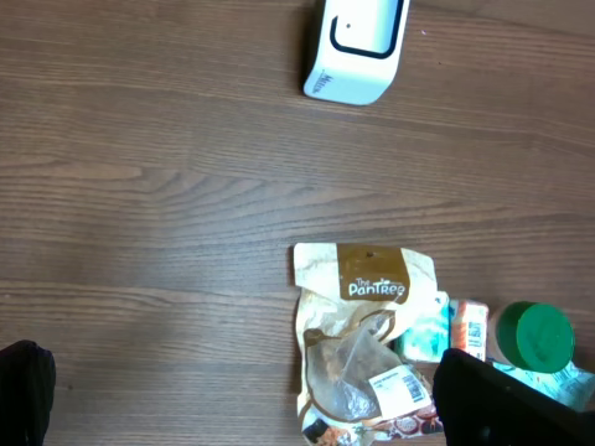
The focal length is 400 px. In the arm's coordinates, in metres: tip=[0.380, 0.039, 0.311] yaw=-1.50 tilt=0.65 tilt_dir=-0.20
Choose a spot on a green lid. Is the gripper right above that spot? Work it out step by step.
Green lid: at (533, 326)
Going straight down, the gripper lands at: (175, 310)
Gap right in the image ~ 0.334 m
Gap up in the image ~ -0.014 m
Image right, in the arm's axes = (cos(yaw), sin(yaw)) = (cos(-1.50), sin(-1.50)) = (0.071, -0.997)
Image up, in the arm's axes = (-sin(yaw), cos(yaw)) = (0.997, 0.071)
Move = gap right * image right + gap up * image up = 0.334 * (0.071, -0.997) + (-0.014) * (0.997, 0.071) = (0.010, -0.334) m
New position = tip + move = (0.380, 0.039) + (0.010, -0.334) = (0.390, -0.295) m
Length of the move = sqrt(0.010**2 + (-0.334)**2) = 0.334 m
Lined up (within 0.02 m)? 0.334 >= 0.02, so no
